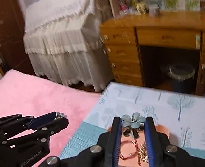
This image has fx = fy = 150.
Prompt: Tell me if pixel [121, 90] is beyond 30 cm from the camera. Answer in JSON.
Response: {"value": true}

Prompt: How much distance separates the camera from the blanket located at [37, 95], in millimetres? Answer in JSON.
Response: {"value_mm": 999}

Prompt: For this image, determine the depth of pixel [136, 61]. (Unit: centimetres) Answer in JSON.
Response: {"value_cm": 121}

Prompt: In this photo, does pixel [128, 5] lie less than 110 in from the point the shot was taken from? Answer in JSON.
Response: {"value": true}

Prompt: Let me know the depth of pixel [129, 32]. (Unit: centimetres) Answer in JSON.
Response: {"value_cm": 107}

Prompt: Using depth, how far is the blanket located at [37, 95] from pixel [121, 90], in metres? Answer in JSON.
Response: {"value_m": 0.70}

